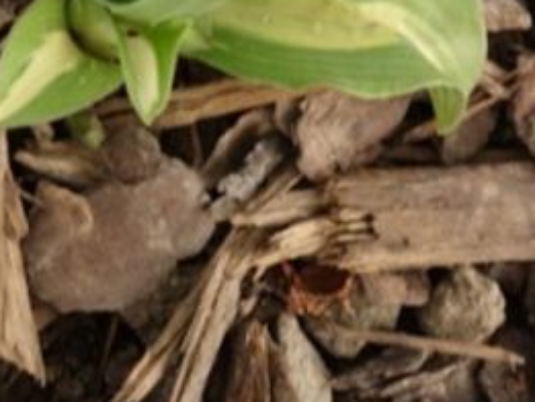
The distance from the camera to the green leaf at (359, 15) comes out to 41.7 cm.
